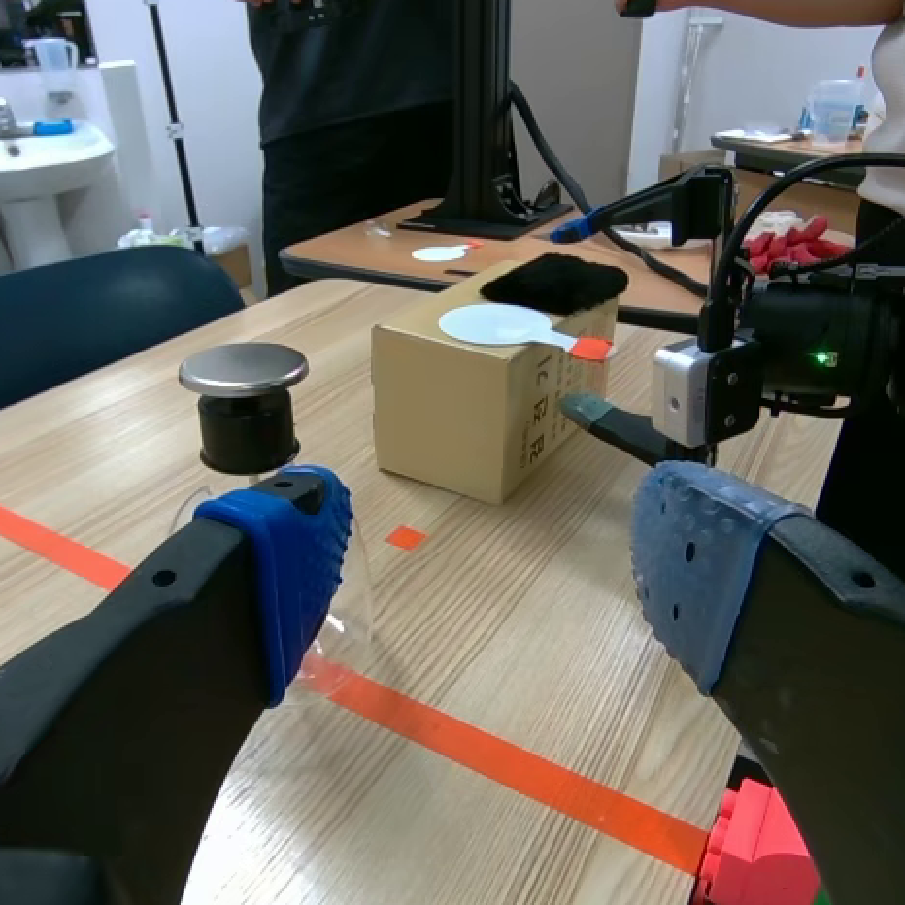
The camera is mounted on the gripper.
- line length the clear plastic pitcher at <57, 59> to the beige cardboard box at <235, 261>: 77 cm
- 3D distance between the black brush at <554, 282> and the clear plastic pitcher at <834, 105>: 212 cm
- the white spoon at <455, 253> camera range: 101 cm
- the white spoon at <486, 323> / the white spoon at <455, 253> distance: 57 cm
